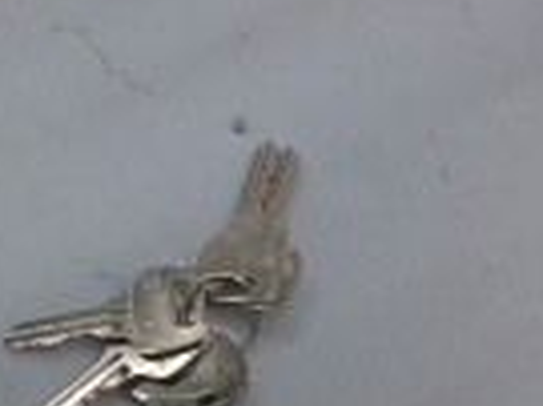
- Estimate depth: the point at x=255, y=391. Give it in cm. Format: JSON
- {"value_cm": 21.7}
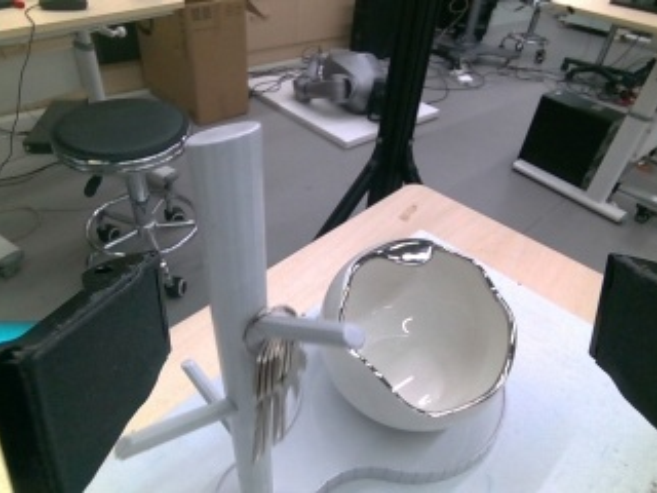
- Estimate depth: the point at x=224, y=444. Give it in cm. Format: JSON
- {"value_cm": 31.4}
